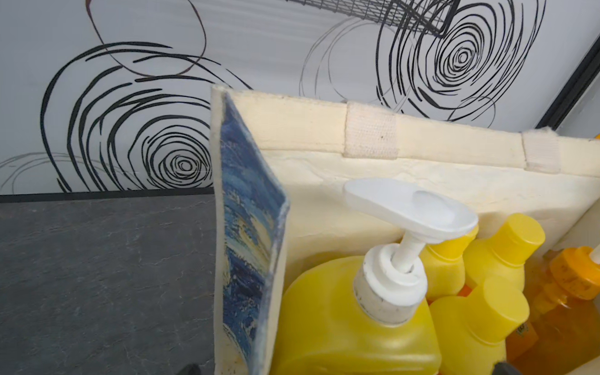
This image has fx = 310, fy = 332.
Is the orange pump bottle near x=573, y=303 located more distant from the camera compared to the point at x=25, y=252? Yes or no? No
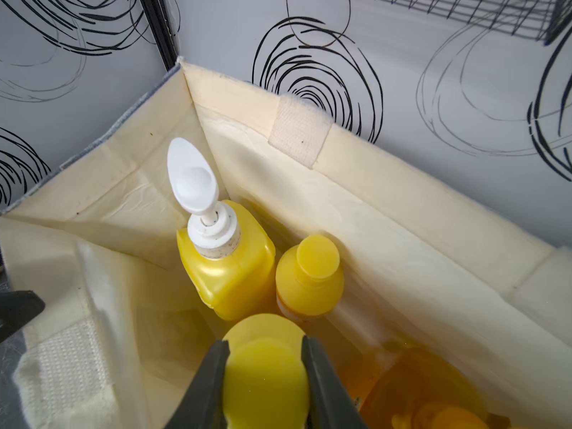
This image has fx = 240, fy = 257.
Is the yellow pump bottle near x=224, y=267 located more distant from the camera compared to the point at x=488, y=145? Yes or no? No
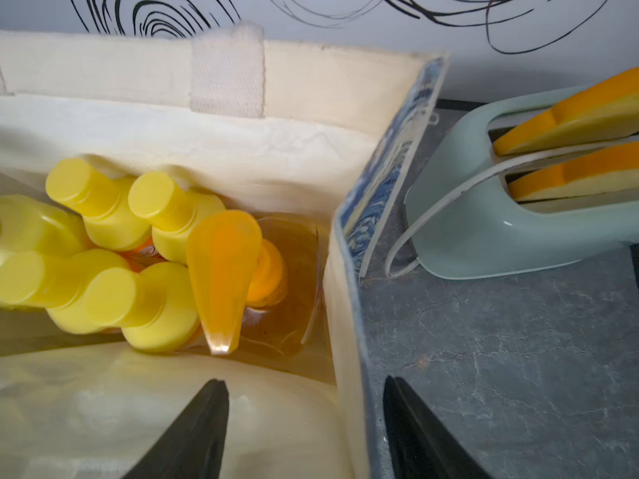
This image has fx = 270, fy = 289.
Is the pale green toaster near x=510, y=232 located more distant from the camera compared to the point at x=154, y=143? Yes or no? Yes
